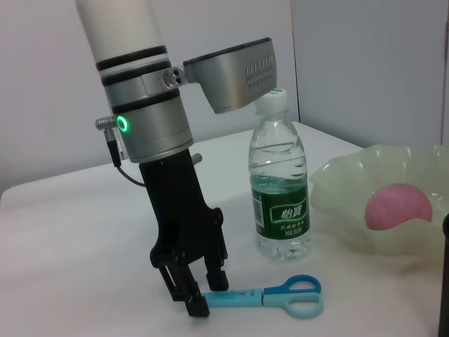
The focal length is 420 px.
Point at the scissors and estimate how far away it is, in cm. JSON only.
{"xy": [281, 296], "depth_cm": 39.7}
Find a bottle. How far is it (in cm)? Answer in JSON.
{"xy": [278, 165], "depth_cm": 42.1}
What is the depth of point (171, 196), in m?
0.35
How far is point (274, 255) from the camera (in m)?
0.46
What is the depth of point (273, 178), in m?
0.42
